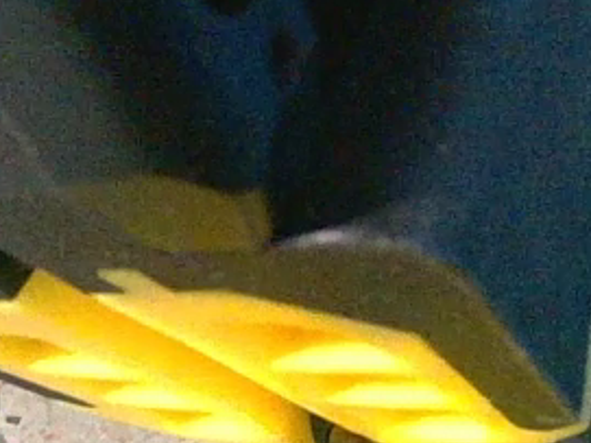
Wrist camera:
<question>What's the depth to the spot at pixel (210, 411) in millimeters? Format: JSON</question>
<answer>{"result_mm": 83}</answer>
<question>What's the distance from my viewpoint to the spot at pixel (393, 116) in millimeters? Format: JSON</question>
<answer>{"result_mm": 47}</answer>
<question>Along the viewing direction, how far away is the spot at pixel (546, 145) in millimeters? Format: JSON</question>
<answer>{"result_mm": 59}</answer>
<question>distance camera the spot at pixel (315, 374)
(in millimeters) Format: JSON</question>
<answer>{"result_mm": 64}</answer>
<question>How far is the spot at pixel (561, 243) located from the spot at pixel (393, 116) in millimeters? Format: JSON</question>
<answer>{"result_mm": 22}</answer>
